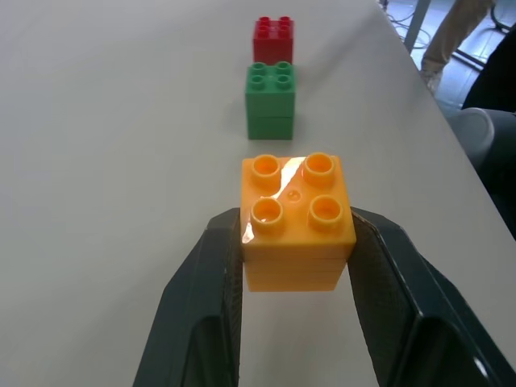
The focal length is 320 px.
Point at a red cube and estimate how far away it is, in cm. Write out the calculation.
Pixel: (272, 38)
Opposite edges: (253, 40), (293, 40)
Size in the image = 293 − 253 = 40 px
True size ≈ 3.0 cm
Depth = focal length × true size / size in the image = 320 × 3.0 / 40 = 24.0 cm
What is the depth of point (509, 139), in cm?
33.5
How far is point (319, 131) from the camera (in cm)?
21.8
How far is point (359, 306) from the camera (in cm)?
8.3
